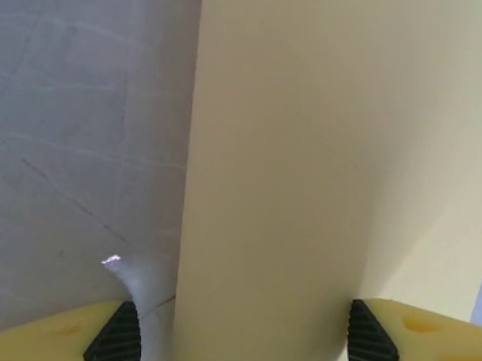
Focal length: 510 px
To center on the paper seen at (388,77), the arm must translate right.
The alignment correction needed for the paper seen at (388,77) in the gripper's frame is 2.8cm right and 3.9cm up.
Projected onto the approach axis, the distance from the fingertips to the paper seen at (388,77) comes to 2.2cm.
